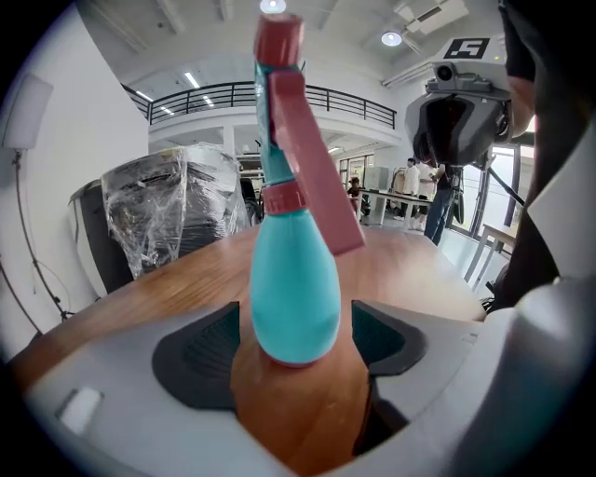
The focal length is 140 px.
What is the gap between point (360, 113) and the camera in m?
3.06

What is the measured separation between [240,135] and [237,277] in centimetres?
446.6

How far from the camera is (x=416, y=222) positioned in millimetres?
2526

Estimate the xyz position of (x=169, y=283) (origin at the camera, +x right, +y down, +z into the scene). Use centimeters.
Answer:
(-21.9, 8.6, 18.7)

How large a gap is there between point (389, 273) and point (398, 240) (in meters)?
0.20

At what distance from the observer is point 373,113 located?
305.7cm

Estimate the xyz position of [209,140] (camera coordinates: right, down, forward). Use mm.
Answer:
(-2638, -2810, 3352)

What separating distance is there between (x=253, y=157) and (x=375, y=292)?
14.138 feet

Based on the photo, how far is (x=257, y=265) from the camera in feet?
0.25

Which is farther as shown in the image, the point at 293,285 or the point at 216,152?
the point at 216,152

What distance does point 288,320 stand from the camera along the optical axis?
0.233 ft

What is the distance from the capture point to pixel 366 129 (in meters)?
3.14

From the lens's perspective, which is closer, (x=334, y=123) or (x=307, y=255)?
(x=307, y=255)

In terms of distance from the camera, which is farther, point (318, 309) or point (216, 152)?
point (216, 152)

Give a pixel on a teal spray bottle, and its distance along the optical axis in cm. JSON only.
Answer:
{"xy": [292, 289], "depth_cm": 6.9}

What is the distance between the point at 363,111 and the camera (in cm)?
302.7

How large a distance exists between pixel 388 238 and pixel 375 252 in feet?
0.43

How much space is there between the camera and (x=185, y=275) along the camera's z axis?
21.3cm
